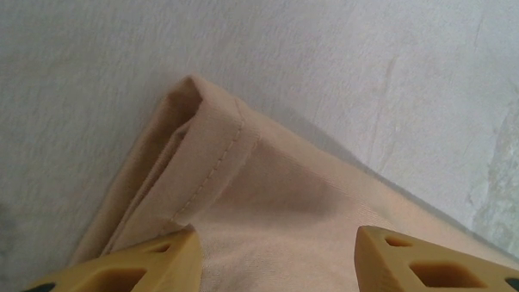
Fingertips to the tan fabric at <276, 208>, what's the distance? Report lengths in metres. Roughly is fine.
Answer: 0.02 m
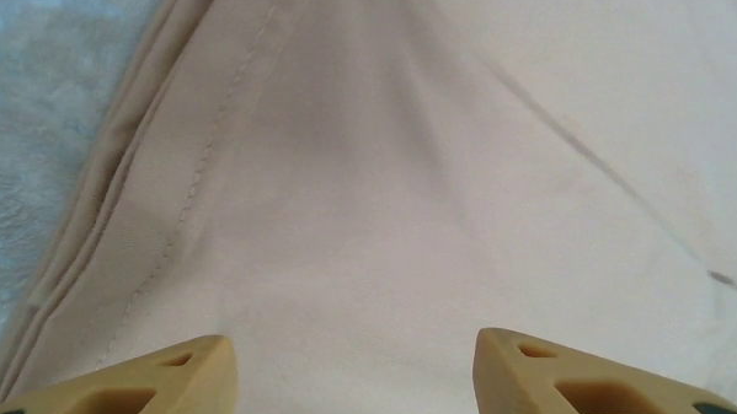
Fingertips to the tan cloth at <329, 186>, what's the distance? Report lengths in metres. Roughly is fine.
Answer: 0.05 m
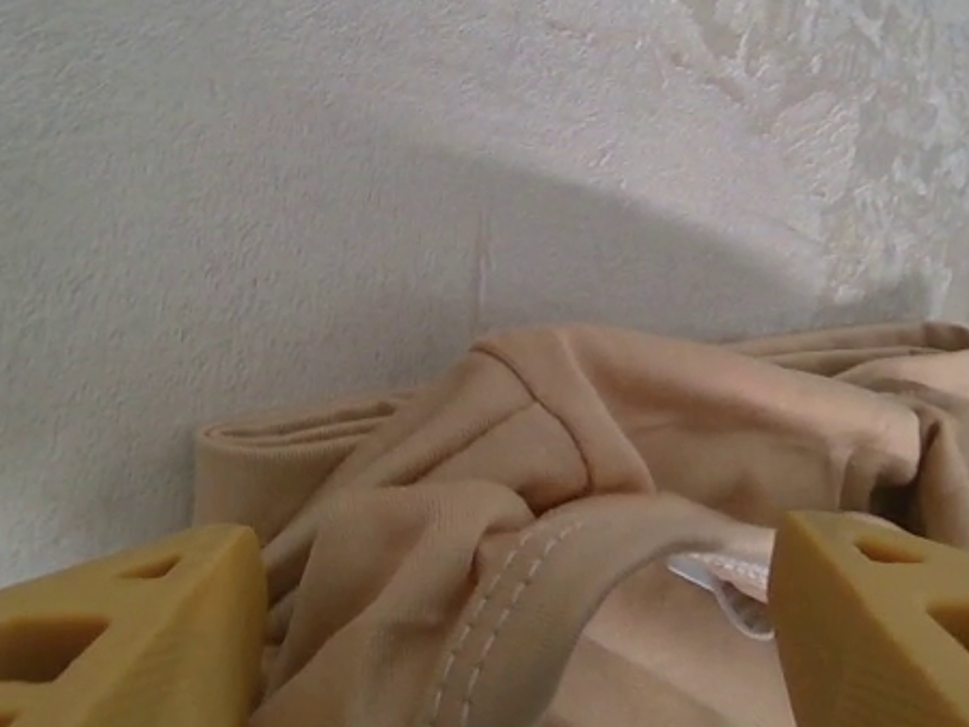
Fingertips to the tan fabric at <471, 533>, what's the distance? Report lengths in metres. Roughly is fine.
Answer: 0.01 m
